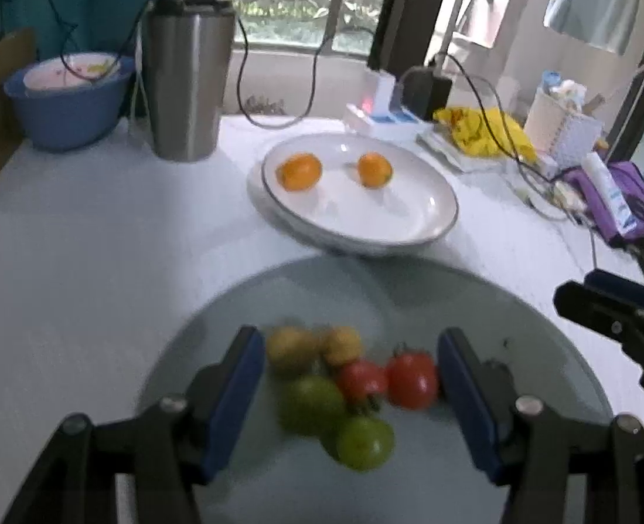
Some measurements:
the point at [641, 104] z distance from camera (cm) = 64.6
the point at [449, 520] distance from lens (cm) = 14.0
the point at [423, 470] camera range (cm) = 16.1
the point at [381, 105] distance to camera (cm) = 42.8
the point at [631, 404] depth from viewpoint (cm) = 19.5
